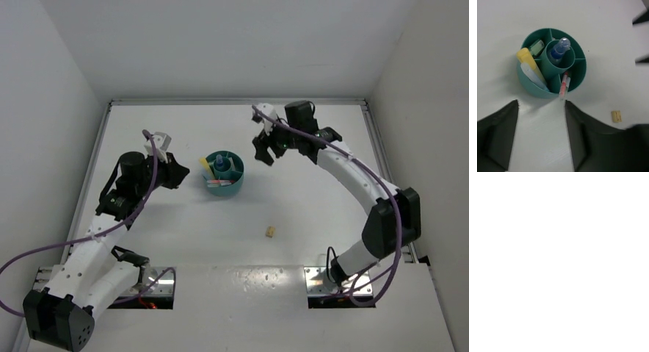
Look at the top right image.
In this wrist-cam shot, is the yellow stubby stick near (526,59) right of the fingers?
nope
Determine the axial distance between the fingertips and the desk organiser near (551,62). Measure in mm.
around 128 mm
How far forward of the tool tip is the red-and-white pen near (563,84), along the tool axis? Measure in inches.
around 3.7 in
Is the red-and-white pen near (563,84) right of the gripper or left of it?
right
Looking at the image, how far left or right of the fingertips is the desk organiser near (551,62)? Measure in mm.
right 16 mm
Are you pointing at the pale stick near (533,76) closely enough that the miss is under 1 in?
nope
